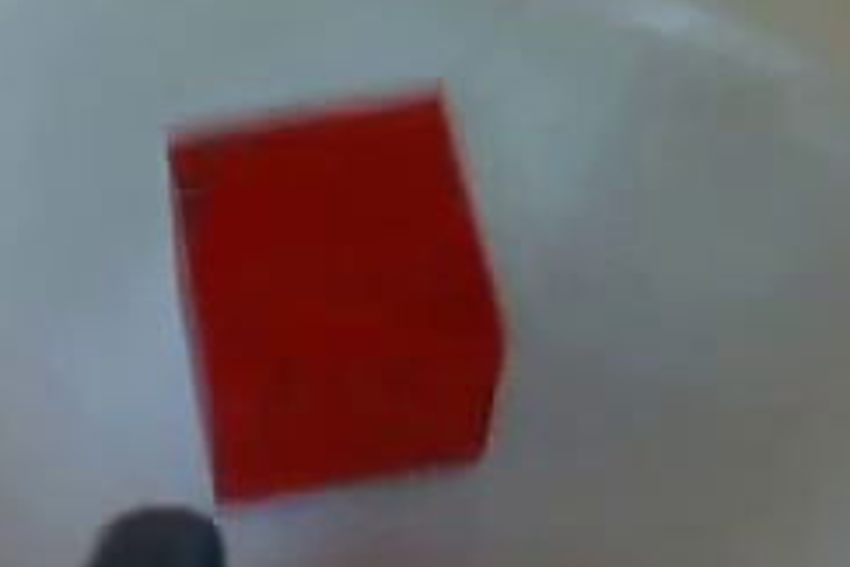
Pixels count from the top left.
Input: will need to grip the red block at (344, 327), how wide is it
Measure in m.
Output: 0.049 m
